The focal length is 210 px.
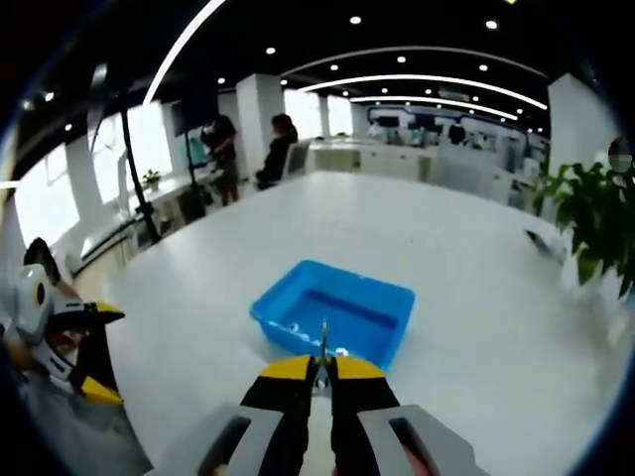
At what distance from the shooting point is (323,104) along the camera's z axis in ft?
15.05

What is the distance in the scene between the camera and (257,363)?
0.751 feet

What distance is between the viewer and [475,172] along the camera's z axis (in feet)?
3.48

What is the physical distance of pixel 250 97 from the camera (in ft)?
8.77

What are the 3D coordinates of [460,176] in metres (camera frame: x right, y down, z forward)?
(0.955, -0.523, 1.131)

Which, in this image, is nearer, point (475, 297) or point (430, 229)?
point (475, 297)

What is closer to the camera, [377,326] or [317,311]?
[377,326]

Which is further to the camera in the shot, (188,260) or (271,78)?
(271,78)

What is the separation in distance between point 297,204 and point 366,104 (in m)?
5.82

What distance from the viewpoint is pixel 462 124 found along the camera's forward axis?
3229 millimetres

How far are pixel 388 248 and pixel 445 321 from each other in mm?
207

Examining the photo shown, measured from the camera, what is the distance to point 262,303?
251 millimetres

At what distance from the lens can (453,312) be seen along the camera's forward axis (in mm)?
262

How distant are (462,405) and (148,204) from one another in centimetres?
103.0

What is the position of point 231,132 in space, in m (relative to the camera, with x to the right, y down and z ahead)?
(-0.954, -1.297, 1.851)

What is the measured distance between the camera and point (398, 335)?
0.638ft

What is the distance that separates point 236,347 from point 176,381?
10.7 cm

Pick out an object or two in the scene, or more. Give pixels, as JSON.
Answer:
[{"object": "tweezers", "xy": [323, 343]}]
